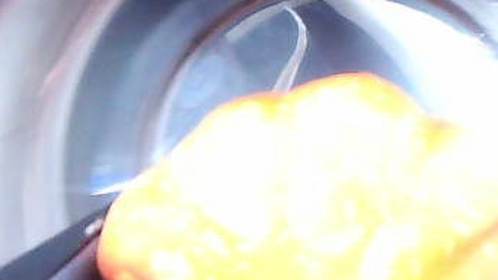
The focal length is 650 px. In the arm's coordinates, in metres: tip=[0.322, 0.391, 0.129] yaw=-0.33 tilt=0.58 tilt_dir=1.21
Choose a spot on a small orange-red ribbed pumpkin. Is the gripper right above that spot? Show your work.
Small orange-red ribbed pumpkin: pixel (326, 269)
Where the gripper would land: (322, 219)
Gap right in the image ≈ 0.001 m
Gap up in the image ≈ -0.008 m
Image right, in the arm's axes = (cos(yaw), sin(yaw)) = (cos(-0.33), sin(-0.33)) = (0.946, -0.324)
Image up, in the arm's axes = (-sin(yaw), cos(yaw)) = (0.324, 0.946)
Move = gap right · image right + gap up · image up = 0.001 · (0.946, -0.324) + (-0.008) · (0.324, 0.946) = (-0.002, -0.008) m
Target = tip + move = (0.322, 0.391) + (-0.002, -0.008) = (0.320, 0.383) m
Distance to move = √((-0.002)² + (-0.008)²) = 0.008 m
Lined up (within 0.02 m)? 0.008 < 0.02, so yes
